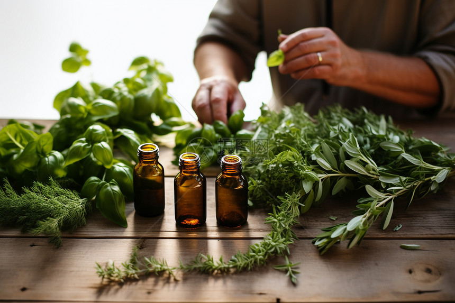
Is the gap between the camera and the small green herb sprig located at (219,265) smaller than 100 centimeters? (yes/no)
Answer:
Yes.
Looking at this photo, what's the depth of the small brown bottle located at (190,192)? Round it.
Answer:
61 centimeters.
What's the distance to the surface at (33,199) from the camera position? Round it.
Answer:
60 centimeters.
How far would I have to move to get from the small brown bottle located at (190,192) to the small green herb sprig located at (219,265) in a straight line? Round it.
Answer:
9 centimeters.
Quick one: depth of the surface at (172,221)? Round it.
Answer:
62 centimeters.
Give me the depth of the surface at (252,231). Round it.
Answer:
60 centimeters.
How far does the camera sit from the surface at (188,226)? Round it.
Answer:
61 centimeters.
